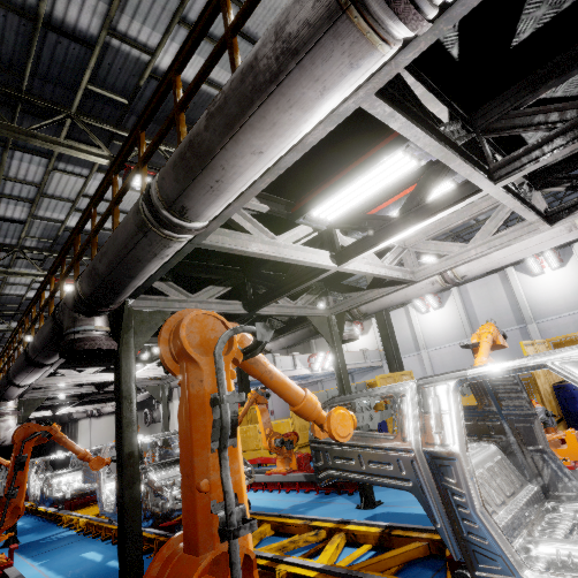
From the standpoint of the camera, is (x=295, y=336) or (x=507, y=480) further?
(x=295, y=336)

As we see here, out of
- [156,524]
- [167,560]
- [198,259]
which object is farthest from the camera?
[156,524]

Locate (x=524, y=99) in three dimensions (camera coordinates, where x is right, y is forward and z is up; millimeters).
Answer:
(2109, 3142, 1695)

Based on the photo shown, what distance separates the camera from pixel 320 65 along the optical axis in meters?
1.65

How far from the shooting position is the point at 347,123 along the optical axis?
133 inches

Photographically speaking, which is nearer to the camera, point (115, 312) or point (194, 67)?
point (115, 312)

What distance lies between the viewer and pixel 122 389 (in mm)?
4431

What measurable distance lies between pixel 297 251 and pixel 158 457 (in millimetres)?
8468

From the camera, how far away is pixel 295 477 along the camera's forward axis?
854 centimetres

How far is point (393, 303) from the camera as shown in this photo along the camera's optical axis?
6.61 metres

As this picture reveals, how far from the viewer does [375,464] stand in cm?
304

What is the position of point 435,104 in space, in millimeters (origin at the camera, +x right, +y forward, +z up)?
(1249, 3023, 1569)

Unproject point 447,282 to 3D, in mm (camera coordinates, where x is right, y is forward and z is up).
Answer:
(2593, 5872, 109)

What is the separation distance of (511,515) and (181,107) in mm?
4919

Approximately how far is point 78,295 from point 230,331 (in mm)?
2897

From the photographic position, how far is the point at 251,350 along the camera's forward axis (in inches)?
85.7

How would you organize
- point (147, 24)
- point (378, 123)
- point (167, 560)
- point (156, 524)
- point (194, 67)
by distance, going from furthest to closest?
point (194, 67) → point (147, 24) → point (156, 524) → point (378, 123) → point (167, 560)

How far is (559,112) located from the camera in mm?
2972

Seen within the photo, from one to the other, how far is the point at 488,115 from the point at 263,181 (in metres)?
2.40

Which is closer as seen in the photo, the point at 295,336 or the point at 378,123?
the point at 378,123

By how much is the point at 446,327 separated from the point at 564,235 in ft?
80.7

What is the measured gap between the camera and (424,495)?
2709 millimetres

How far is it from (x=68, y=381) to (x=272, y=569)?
24.2 ft
